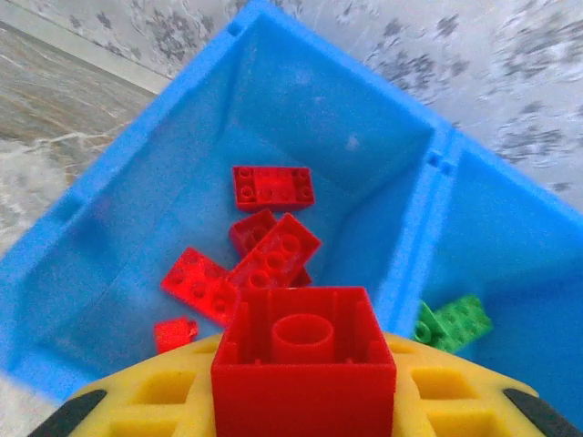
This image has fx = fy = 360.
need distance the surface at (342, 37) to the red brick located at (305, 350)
237 mm
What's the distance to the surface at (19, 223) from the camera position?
232 mm
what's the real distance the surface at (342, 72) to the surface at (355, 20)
42 mm
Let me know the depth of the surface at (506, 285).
311 mm
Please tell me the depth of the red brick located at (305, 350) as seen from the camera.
66 mm
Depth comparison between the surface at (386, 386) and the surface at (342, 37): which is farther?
the surface at (342, 37)
